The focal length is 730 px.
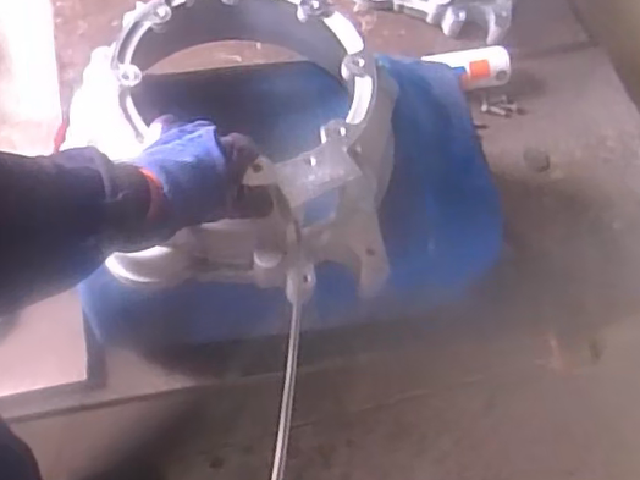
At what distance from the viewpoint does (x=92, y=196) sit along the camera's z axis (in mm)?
452

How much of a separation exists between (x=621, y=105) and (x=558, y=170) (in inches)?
6.10

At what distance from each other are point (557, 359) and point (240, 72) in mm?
878

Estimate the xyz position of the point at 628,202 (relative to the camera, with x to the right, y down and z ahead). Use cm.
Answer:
(43.1, -5.8, 108.1)

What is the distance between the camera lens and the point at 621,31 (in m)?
1.881

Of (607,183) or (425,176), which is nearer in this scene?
(425,176)

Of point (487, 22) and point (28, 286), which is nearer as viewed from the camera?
point (28, 286)

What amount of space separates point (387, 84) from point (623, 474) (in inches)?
37.84

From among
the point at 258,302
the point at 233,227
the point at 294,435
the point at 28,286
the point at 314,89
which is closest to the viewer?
the point at 28,286

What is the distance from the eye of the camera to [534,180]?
1090 mm

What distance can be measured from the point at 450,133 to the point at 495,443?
740 millimetres

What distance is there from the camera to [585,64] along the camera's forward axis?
3.857 feet

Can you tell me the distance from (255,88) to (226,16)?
0.092m

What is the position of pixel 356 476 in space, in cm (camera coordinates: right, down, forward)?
(5.6, 39.7, 130.2)

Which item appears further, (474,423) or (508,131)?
(474,423)

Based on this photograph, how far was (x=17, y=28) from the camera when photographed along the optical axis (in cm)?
108.1

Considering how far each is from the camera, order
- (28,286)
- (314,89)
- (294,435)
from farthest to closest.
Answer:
1. (294,435)
2. (314,89)
3. (28,286)

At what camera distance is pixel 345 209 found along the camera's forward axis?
0.696m

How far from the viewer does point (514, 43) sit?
46.91 inches

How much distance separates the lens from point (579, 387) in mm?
1413

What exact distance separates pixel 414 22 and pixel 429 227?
0.504 metres

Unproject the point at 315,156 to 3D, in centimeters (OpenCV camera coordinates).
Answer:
(-0.5, -7.3, 63.4)

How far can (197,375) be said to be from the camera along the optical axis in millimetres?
873
